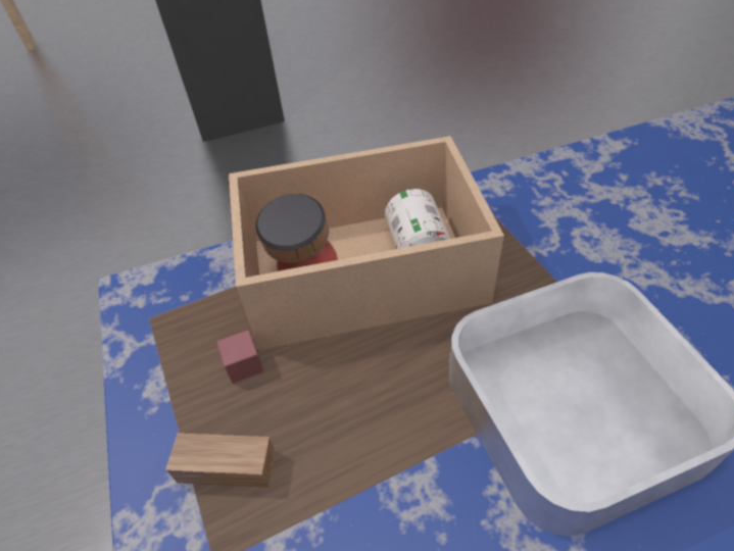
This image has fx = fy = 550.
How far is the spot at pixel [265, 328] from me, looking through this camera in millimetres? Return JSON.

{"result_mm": 651}

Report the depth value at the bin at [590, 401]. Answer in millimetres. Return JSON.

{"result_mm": 602}

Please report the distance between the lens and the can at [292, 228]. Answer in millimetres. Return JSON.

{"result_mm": 651}

